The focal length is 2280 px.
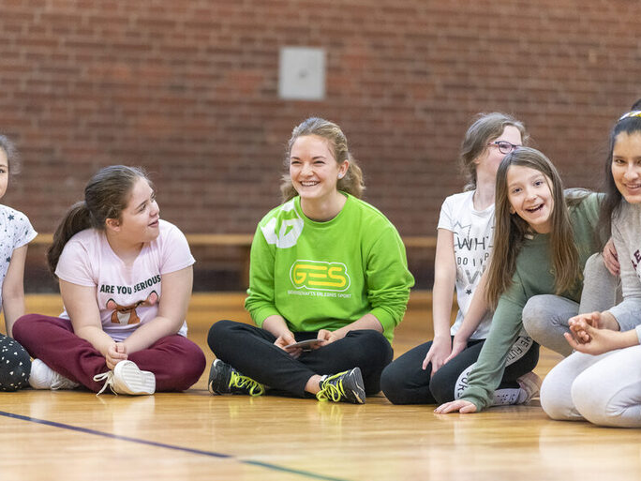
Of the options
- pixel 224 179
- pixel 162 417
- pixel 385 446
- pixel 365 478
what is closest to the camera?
pixel 365 478

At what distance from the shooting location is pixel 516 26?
1228 cm

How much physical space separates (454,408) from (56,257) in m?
1.42

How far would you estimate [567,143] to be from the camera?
41.1 ft

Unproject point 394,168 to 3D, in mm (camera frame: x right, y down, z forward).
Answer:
(388, -380, 12004)

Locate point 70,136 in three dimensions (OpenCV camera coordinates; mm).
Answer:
(-1204, -501, 10960)

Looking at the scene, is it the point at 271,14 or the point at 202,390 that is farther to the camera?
the point at 271,14

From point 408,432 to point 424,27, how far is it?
7.68 meters

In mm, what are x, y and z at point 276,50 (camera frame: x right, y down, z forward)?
(-221, -964, 11533)

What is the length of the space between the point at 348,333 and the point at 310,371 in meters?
0.16

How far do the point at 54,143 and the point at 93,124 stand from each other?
0.72ft

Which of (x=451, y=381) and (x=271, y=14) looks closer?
(x=451, y=381)

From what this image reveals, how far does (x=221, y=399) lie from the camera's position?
5.55 meters

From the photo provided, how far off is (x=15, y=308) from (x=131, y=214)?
0.47 metres

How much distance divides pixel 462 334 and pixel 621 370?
91cm

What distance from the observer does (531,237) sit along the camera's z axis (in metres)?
5.33

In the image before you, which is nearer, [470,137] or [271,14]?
[470,137]

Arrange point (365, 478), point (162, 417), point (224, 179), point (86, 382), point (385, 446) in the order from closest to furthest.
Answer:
1. point (365, 478)
2. point (385, 446)
3. point (162, 417)
4. point (86, 382)
5. point (224, 179)

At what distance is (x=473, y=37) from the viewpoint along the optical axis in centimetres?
1215

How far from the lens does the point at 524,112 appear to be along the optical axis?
12348 millimetres

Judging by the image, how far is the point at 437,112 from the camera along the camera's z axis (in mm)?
12108

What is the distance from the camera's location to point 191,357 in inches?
230

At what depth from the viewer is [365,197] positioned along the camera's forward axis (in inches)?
465
